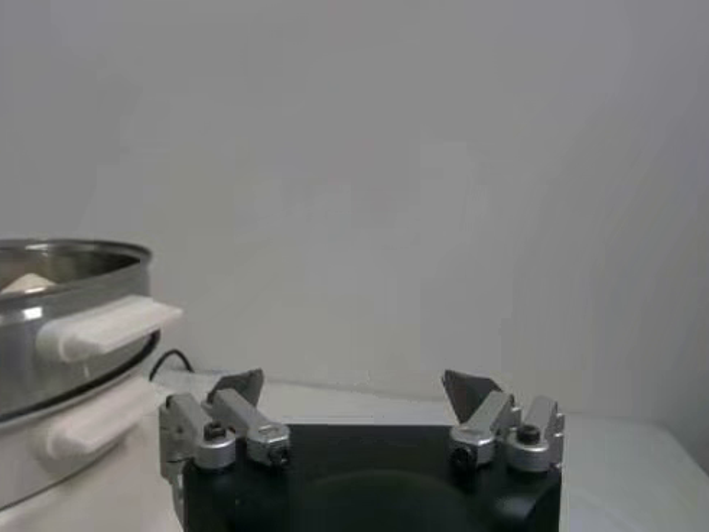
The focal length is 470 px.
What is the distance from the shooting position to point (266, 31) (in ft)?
1.925

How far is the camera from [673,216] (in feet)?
1.698

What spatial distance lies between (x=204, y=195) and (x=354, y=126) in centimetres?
23.0

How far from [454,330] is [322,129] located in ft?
0.983

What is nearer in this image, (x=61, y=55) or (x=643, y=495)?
(x=643, y=495)

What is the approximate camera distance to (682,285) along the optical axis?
0.528 metres

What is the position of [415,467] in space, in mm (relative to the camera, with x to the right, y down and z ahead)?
(18, 61, 143)

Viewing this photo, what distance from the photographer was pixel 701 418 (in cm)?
55.0

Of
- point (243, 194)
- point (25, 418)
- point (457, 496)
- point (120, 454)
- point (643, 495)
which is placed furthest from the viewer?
point (243, 194)

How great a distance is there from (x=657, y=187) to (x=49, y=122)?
0.806 meters

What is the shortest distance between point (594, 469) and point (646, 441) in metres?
0.095

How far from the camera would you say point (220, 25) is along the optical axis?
59.8cm

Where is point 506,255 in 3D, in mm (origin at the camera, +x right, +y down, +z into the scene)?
(177, -13, 564)

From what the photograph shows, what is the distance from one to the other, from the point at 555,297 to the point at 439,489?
0.477 meters

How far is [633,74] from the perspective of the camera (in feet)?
1.645

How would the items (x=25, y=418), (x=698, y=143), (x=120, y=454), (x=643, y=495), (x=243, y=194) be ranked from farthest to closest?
1. (x=243, y=194)
2. (x=698, y=143)
3. (x=643, y=495)
4. (x=120, y=454)
5. (x=25, y=418)

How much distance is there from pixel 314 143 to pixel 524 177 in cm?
25.6

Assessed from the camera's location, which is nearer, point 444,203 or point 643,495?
point 643,495

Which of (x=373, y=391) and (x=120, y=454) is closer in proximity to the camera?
(x=120, y=454)

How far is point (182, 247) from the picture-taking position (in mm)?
666

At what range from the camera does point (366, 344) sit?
2.053 feet

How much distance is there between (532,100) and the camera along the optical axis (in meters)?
0.527

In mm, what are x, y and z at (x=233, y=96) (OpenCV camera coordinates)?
(-159, -222, 611)
